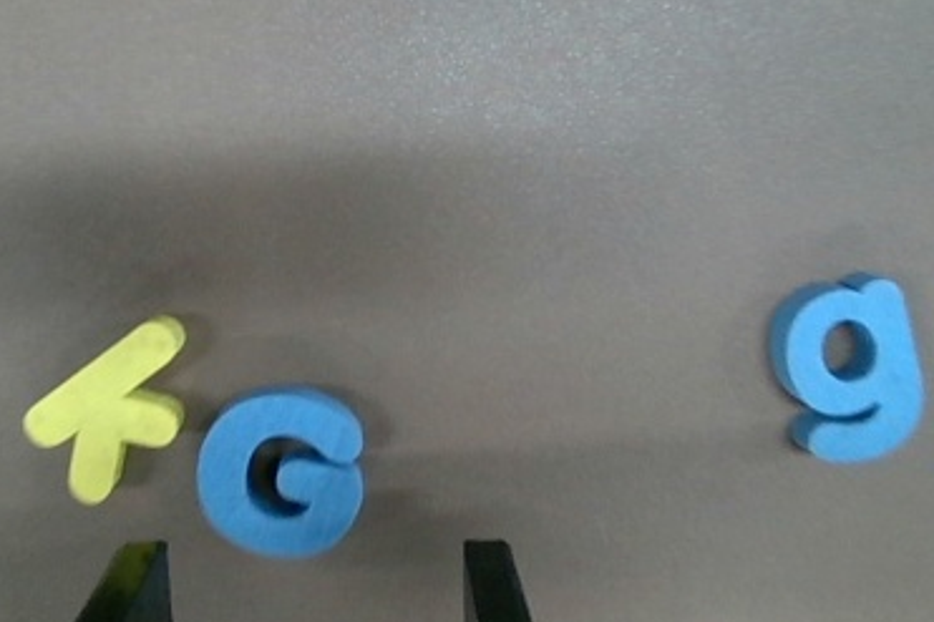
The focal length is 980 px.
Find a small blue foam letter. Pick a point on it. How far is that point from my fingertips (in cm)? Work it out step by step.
Where the fingertips would meet: at (313, 595), depth: about 16.4 cm
Small blue foam letter: at (867, 401), depth: about 17.8 cm
Ahead = object depth - fingertip depth = 17.8 - 16.4 = 1.4 cm
Right of the fingertips: about 10.1 cm
Down from the fingertips: about -3.0 cm
Distance = sqrt(ahead^2 + right^2 + down^2) = sqrt(1.4^2 + 10.1^2 + (-3.0)^2) = 10.6 cm
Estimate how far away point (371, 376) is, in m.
0.185
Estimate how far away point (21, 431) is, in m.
0.187
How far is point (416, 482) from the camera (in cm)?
18.7
